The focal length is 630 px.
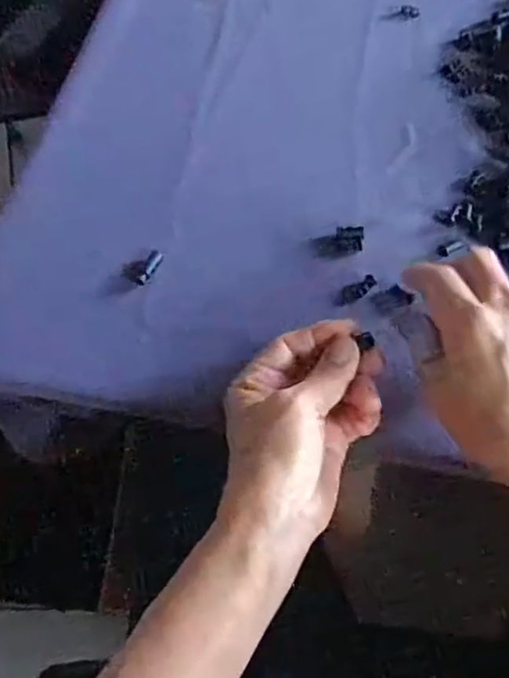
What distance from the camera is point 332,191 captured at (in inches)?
17.46

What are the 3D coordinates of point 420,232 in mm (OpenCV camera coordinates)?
(112, -72, 423)

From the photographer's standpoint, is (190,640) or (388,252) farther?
(388,252)

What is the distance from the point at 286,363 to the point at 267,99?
0.834 feet

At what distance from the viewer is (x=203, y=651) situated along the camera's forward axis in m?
0.27

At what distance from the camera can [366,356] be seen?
33.2cm

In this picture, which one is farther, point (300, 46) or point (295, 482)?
point (300, 46)

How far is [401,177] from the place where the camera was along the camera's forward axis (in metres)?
0.45

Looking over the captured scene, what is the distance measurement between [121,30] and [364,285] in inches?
12.45

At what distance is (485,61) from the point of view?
49.1 centimetres

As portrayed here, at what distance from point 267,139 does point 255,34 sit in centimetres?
13.0

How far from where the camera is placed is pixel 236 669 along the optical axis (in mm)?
284

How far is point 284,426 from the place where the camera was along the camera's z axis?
0.29 meters

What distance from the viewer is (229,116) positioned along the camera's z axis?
479 millimetres

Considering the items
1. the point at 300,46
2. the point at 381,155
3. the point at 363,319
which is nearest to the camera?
the point at 363,319

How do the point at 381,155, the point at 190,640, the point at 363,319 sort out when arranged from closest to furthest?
1. the point at 190,640
2. the point at 363,319
3. the point at 381,155

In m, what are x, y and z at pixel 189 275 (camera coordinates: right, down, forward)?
(-0.044, -0.043, 0.423)

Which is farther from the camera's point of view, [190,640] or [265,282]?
[265,282]

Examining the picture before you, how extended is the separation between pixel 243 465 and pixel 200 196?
0.730 feet

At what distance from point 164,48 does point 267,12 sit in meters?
0.10

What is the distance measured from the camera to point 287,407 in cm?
29.7

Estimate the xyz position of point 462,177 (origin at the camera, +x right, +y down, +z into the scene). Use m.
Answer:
(0.146, -0.114, 0.441)

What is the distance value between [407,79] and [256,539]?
0.39 metres
